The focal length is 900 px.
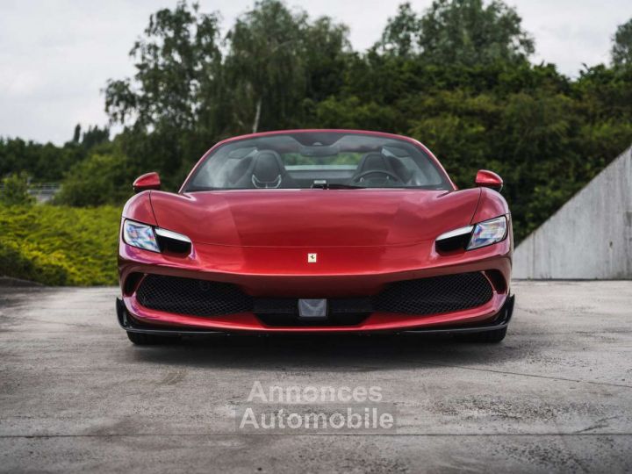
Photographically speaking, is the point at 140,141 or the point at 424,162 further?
the point at 140,141

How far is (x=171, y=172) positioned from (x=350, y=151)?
1595 inches

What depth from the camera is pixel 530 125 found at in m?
34.6

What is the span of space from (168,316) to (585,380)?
198cm

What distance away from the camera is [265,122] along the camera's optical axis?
43.0 metres

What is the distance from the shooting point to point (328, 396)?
358cm

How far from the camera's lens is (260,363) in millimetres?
4402

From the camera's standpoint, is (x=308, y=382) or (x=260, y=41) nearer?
(x=308, y=382)

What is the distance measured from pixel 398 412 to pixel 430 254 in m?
1.27

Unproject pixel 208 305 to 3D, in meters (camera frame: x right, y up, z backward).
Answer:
(-0.52, -0.34, -4.38)

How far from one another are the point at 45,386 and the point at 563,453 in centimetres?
221

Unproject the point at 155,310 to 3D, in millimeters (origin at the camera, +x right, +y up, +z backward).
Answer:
(-797, -365, -4480)

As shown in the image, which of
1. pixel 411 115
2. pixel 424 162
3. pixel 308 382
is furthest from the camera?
pixel 411 115

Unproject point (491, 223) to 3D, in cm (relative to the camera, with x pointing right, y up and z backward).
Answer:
(90, 7, -460)

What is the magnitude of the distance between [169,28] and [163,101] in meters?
4.13

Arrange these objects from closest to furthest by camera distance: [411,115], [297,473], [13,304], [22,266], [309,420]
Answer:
[297,473] → [309,420] → [13,304] → [22,266] → [411,115]

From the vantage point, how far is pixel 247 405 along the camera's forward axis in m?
3.40

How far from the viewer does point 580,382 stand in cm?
384

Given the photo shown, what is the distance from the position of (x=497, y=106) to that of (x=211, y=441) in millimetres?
37067

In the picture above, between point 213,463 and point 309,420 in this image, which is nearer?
point 213,463

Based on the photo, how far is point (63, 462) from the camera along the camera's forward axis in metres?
2.63

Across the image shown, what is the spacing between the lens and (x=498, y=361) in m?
4.44

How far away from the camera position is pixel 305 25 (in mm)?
57812
